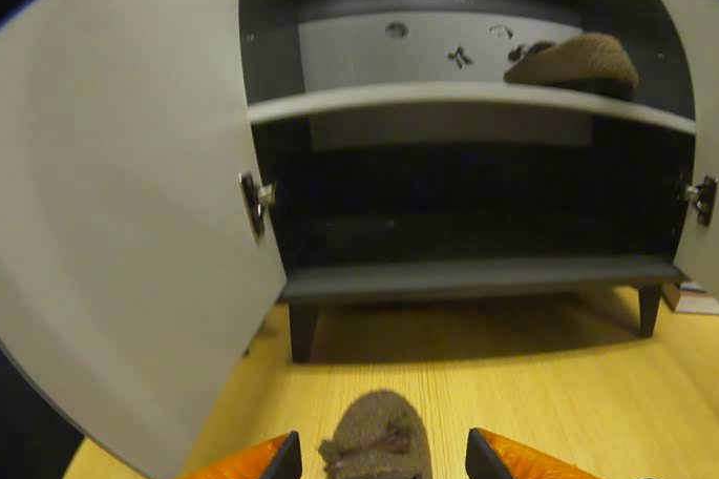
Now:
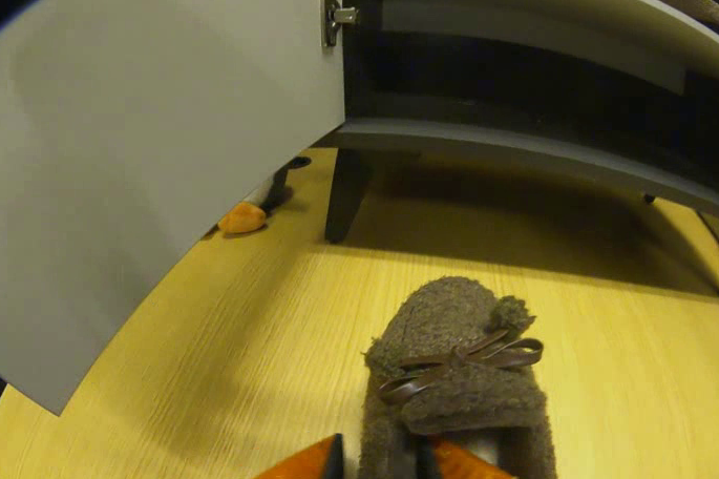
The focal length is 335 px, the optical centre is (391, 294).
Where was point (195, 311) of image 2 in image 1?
[207, 424]
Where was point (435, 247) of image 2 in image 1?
[381, 353]
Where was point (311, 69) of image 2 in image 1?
[250, 257]
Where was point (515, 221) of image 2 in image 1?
[443, 319]
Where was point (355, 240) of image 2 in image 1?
[316, 358]
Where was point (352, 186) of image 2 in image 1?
[306, 318]
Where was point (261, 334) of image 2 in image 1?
[258, 438]
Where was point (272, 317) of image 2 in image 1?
[263, 425]
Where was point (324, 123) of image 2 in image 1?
[270, 292]
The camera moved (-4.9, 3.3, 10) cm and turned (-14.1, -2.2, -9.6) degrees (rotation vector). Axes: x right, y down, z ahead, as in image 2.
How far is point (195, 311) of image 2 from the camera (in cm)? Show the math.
Match in image 1: (207, 424)
Lens distortion: too large to triangulate
Depth by eye ≈ 24.2 cm
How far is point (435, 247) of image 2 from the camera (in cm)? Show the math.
Match in image 1: (381, 353)
Lens distortion: too large to triangulate
Depth by eye ≈ 31.0 cm
